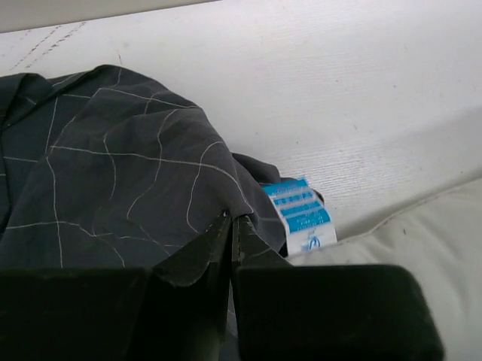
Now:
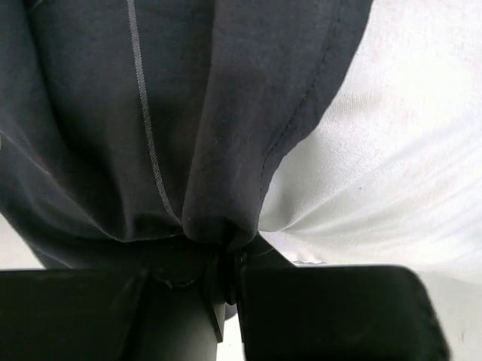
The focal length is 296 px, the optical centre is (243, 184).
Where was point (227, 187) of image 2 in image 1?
moved
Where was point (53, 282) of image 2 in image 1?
on the gripper
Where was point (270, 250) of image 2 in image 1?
on the gripper
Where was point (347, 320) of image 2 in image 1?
on the gripper
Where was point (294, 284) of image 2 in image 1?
on the gripper
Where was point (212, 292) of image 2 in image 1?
on the gripper
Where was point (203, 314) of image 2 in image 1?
on the gripper
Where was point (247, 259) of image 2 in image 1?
on the gripper
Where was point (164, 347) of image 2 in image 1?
on the gripper
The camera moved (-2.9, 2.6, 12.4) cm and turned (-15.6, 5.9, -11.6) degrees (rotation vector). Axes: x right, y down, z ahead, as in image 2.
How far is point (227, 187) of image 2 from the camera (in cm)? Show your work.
In image 1: it moved, so can't triangulate
Estimated depth ≈ 9.8 cm
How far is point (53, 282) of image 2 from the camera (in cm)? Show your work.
In image 1: it moves with the camera, so can't triangulate
Estimated depth ≈ 3.3 cm
